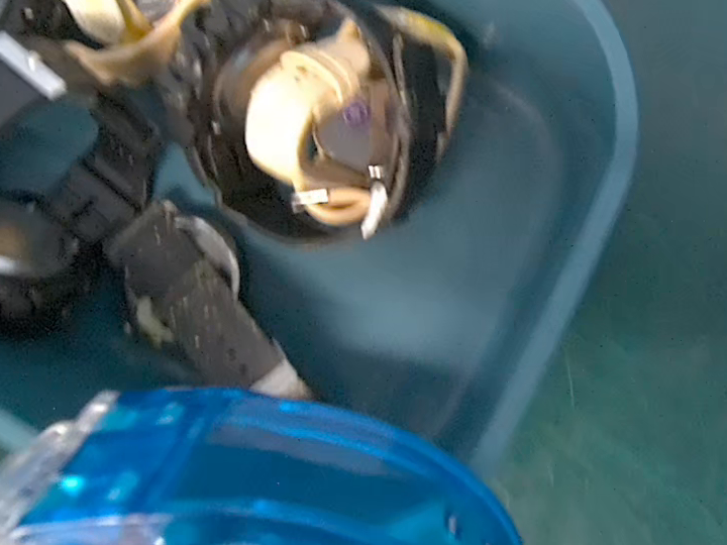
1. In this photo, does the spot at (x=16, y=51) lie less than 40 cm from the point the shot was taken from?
Yes.
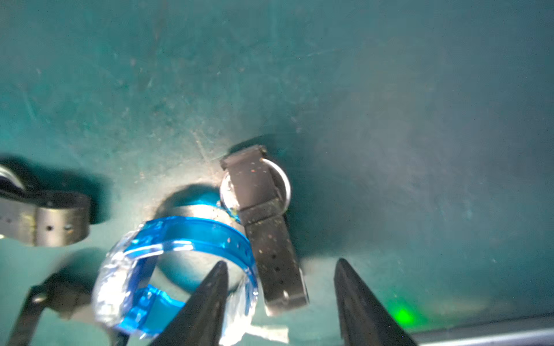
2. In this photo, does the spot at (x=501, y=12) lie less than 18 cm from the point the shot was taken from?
Yes.
